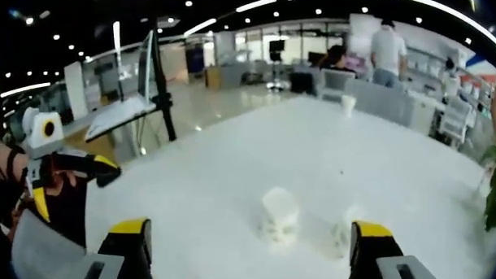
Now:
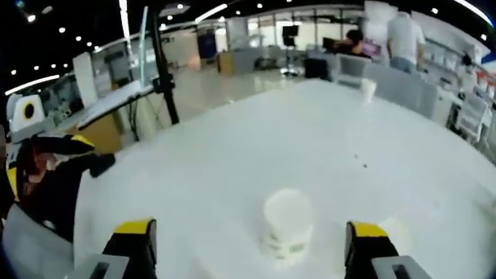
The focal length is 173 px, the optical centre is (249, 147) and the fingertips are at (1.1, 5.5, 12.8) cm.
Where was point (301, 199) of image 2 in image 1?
[289, 197]
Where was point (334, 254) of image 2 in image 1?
[320, 244]
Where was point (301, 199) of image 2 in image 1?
[289, 198]
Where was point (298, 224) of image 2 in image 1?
[287, 220]
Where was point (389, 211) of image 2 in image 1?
[370, 208]
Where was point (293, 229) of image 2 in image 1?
[283, 224]
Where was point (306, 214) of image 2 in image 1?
[295, 211]
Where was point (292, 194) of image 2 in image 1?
[282, 193]
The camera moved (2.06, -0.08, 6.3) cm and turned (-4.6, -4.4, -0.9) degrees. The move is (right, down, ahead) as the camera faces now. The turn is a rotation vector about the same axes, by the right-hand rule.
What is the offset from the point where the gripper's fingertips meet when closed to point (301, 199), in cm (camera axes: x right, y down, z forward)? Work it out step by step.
Match in image 1: (289, 197)
Lens distortion: small
With the camera's turn undone = (289, 197) rotated by (4.6, 4.4, 0.9) degrees = (302, 184)
Disparity in y = 184 - 199 = -15 px
Pixels from centre = 184 - 147 = 37 px
Depth = (focal length × move down - pixels from centre × move ahead) / disparity = (173 × (-0.08) - 37 × 6.3) / (-15) = (-13.84 - 233.1) / (-15) = -246.94 / (-15) = 16.5 cm
Right of the camera ≈ 5.2 cm
Down from the camera ≈ 5.4 cm
Offset = (right, down, depth) - fingertips = (5.2, 5.4, 16.5) - (1.1, 5.5, 12.8) = (4.1, -0.1, 3.7) cm
Between the fingers? no
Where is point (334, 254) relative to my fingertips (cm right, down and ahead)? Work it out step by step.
Match in image 1: (320, 244)
Lens distortion: too large to triangulate
Depth ≈ 16.9 cm
Right of the camera ≈ 10.8 cm
Down from the camera ≈ 13.6 cm
Offset = (right, down, depth) - fingertips = (10.8, 13.6, 16.9) - (1.1, 5.5, 12.8) = (9.7, 8.1, 4.1) cm
Between the fingers? no
